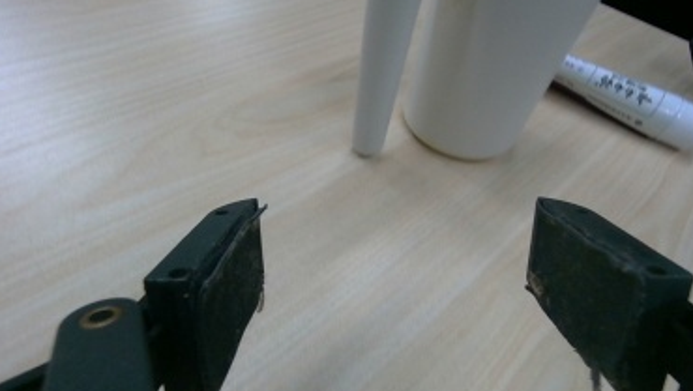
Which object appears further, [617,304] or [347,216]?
[347,216]

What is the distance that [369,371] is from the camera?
0.147m

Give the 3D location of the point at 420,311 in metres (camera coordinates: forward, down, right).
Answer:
(0.166, 0.048, 0.031)

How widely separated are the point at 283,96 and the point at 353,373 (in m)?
0.167

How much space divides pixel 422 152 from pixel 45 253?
181 millimetres

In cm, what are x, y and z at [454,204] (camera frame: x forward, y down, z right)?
(20.8, 0.5, 5.6)

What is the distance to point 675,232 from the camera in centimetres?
21.6

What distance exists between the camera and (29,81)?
0.745 ft

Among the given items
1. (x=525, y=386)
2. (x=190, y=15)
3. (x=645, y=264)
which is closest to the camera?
(x=645, y=264)

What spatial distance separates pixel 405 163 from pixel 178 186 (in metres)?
0.116

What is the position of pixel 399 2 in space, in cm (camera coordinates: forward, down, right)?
(15.5, -7.4, 2.1)

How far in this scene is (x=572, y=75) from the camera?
0.894ft

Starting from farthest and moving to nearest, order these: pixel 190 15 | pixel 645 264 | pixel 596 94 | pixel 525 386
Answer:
1. pixel 190 15
2. pixel 596 94
3. pixel 525 386
4. pixel 645 264

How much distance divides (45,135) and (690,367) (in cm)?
25.2

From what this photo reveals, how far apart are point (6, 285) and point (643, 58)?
484 millimetres

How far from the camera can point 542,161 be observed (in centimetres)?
24.1

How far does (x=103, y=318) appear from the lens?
66 millimetres

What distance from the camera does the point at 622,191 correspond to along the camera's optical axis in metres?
0.233

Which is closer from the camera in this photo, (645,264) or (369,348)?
(645,264)

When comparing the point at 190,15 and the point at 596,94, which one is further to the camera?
the point at 190,15

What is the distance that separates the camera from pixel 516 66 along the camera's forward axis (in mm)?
182

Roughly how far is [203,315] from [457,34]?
0.164 meters

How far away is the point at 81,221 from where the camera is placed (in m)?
0.174
